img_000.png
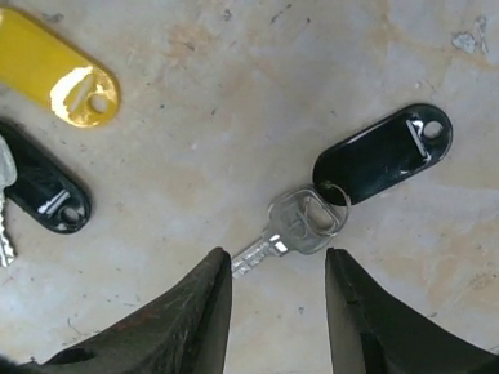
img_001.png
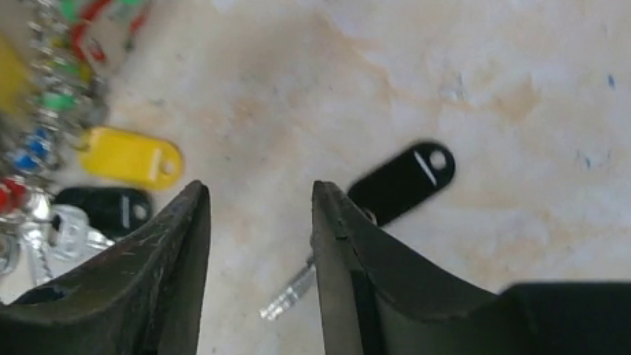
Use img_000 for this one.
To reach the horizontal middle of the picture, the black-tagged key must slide left.
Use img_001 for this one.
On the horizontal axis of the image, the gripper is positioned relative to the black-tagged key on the left.
